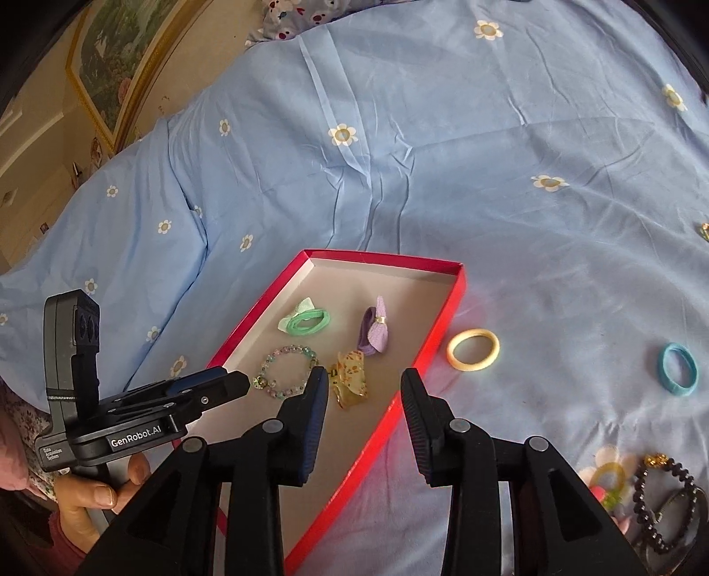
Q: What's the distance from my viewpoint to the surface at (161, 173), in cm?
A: 62.4cm
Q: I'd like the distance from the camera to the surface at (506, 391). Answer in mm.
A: 153mm
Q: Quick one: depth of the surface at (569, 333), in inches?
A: 5.9in
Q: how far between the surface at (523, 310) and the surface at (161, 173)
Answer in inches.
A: 38.4in
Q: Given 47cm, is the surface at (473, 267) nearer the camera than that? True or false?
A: true
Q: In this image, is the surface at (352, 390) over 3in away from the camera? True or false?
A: true
